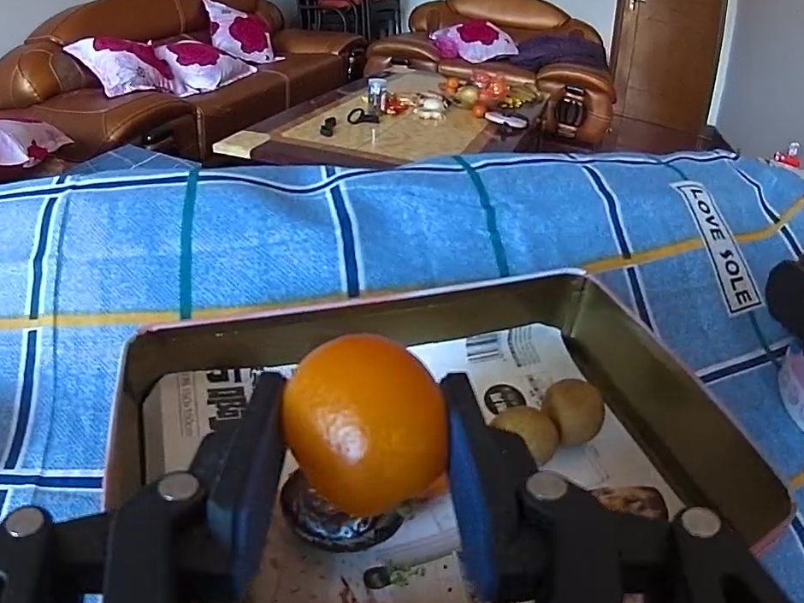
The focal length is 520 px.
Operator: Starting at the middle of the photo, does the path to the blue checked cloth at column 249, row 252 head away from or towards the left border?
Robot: Towards
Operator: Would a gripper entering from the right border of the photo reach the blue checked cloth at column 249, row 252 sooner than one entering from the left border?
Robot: No
